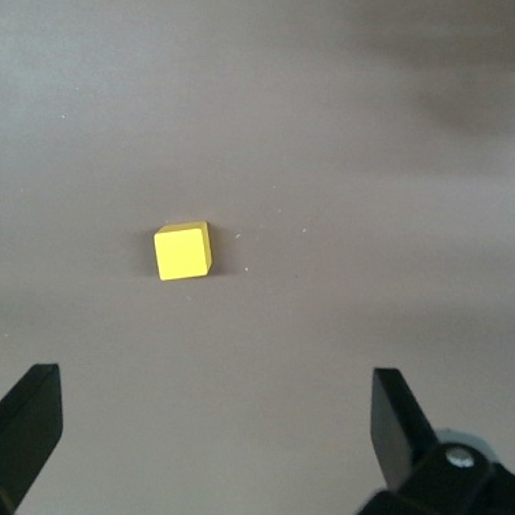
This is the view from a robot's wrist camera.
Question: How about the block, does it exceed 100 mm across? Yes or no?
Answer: No.

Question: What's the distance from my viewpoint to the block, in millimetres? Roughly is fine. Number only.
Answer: 537

